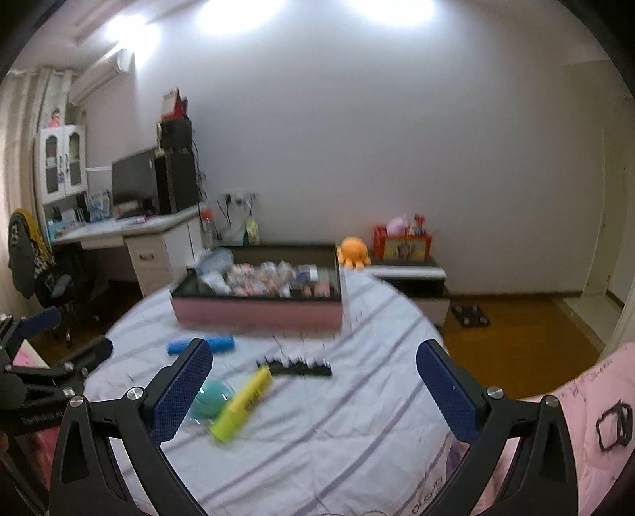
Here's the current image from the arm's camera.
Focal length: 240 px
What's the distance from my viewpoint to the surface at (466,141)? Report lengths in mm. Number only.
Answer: 1189
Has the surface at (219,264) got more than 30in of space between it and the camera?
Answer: no
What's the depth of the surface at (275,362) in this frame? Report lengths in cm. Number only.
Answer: 29.0
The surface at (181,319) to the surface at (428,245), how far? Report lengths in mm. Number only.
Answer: 1305
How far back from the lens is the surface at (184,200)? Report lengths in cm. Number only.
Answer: 127.2
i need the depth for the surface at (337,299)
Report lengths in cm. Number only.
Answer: 34.0
